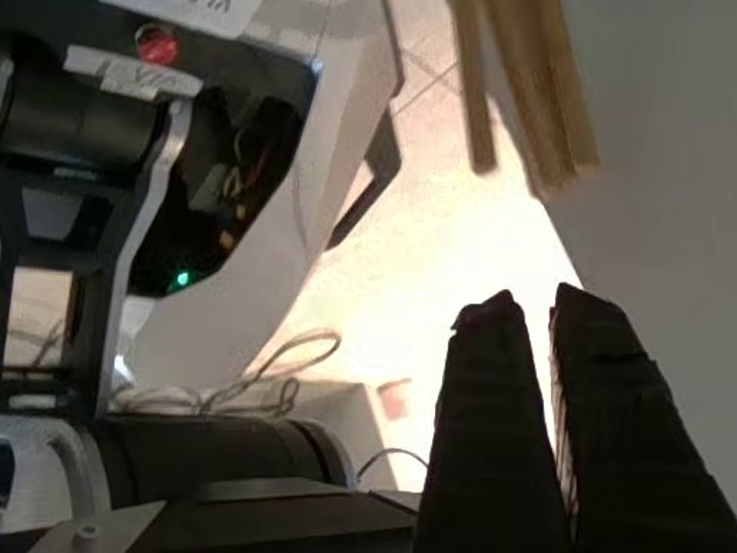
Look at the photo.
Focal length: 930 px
**Question:** nearer the camera? the spot at pixel x=205, y=63 or the chopsticks at x=515, y=23
**Answer:** chopsticks at x=515, y=23

**Question:** What is the true 3D distance from the spot at pixel x=156, y=209 to the chopsticks at x=515, y=23? I need it in mm. Roughly is fine.
**Answer:** 647

**Question:** Find the distance between the spot at pixel x=148, y=135 and the camera. I need it in mm. Roughly is fine.
**Answer:** 821

**Question:** Camera distance of the spot at pixel x=731, y=56? I need it in mm. Roughly is fine.
**Answer:** 245

**Question:** Which would the camera see as farther away: the spot at pixel x=156, y=209 or the spot at pixel x=648, y=90?
**Answer:** spot at pixel x=156, y=209

**Question:** What's the depth of the spot at pixel x=245, y=451 in this frame? I need it in mm. Roughly is fine.
**Answer:** 556

